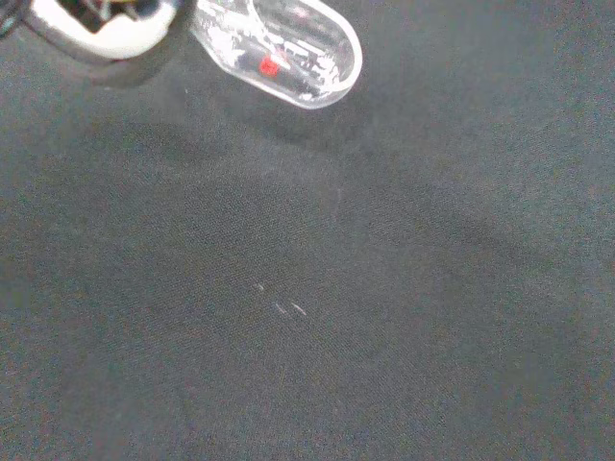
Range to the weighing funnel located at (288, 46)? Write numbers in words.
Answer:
Twenty-two centimetres.
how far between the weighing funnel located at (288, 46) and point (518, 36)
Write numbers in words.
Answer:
Ten centimetres.
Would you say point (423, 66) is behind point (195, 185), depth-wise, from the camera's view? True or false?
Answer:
True.
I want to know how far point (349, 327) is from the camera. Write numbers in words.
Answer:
Nineteen centimetres.
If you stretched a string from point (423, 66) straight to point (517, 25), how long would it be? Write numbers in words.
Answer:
Five centimetres.
